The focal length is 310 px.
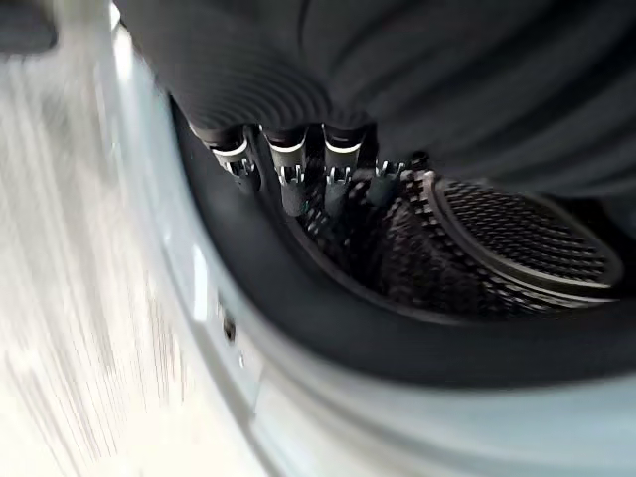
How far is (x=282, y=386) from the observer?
0.124 m

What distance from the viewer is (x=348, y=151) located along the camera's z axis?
4.09 inches

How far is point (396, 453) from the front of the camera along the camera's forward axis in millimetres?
94

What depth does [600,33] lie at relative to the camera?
0.114 feet

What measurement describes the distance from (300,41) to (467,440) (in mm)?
96

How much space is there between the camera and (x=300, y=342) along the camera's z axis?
11.9 centimetres

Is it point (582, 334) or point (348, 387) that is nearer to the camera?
point (582, 334)

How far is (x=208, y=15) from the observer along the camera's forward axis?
0.204ft

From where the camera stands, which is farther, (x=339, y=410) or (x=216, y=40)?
(x=339, y=410)

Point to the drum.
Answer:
(507, 234)

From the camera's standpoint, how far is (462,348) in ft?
0.305

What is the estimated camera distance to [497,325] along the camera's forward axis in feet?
0.318

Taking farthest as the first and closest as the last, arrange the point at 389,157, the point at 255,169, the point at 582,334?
the point at 255,169, the point at 389,157, the point at 582,334

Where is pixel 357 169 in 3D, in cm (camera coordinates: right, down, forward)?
(1.3, -3.6, 12.8)

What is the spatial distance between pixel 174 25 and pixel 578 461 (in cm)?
12.5

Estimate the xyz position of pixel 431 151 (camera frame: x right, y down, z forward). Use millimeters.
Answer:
(22, -21, 63)

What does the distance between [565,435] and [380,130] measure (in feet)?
0.266

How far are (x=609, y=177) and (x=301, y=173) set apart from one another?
93mm
